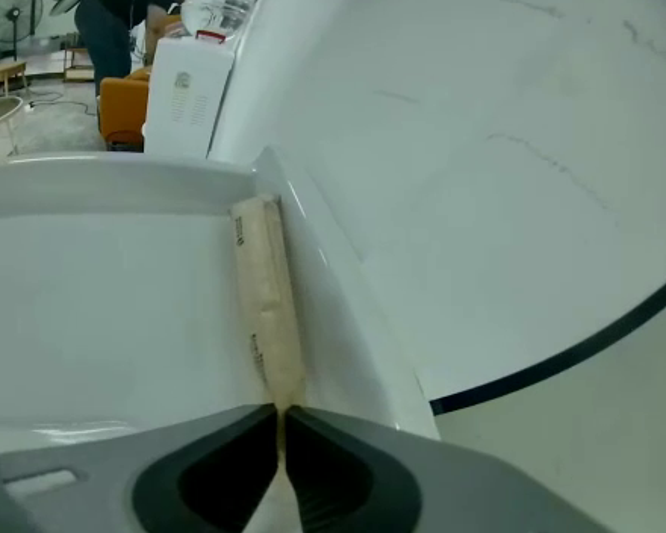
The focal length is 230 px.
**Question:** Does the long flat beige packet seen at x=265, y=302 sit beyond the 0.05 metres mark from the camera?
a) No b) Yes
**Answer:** b

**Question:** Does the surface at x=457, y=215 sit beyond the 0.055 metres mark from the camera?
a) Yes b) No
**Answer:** a

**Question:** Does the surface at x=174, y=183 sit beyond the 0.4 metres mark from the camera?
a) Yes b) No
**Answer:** b

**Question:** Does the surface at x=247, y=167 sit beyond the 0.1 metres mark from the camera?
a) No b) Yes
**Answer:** b

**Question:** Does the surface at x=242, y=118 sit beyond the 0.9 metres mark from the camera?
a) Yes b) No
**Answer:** b

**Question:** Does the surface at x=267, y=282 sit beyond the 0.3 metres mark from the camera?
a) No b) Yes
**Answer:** a

